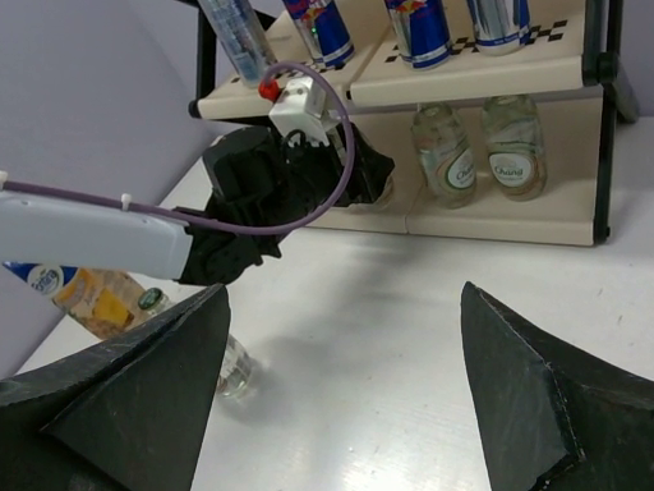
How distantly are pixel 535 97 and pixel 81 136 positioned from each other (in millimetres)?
754

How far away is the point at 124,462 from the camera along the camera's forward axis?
0.294 ft

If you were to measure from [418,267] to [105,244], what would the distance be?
1.180 feet

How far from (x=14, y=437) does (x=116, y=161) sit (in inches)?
38.27

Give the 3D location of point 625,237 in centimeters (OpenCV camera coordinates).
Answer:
(32.9, -0.9, 53.0)

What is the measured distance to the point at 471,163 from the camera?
1.968 ft

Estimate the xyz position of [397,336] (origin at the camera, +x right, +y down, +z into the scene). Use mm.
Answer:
(81, 104, 571)

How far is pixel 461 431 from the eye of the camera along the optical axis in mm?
469

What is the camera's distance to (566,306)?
50.7 centimetres

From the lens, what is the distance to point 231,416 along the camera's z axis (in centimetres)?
59.7

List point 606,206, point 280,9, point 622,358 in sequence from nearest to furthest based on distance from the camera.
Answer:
point 622,358 → point 606,206 → point 280,9

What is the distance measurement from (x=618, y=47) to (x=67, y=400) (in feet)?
1.636

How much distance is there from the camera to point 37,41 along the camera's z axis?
81.9 cm

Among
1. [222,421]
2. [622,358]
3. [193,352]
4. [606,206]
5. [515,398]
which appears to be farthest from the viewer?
[222,421]

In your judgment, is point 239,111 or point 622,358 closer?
point 622,358

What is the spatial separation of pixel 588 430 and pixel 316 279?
2.066ft

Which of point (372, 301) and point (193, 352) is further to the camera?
point (372, 301)

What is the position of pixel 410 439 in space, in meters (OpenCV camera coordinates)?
(0.081, 0.188, 0.486)

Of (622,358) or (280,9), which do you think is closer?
(622,358)

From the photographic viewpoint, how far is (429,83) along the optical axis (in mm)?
476

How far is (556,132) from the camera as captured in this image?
648 millimetres

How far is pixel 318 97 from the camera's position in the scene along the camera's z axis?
532 mm

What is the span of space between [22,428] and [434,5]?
480mm
